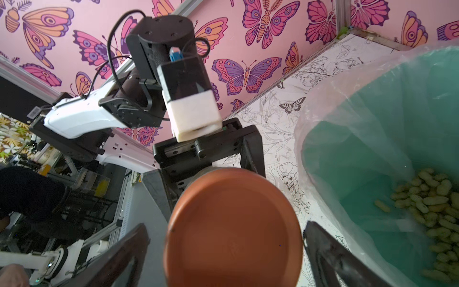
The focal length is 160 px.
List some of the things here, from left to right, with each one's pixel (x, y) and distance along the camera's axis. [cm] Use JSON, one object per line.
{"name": "green bin with plastic liner", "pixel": [364, 131], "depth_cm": 20.9}
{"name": "peanut", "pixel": [385, 208], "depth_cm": 31.1}
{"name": "peanut", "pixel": [394, 196], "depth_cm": 31.2}
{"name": "peanut", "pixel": [414, 190], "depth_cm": 28.7}

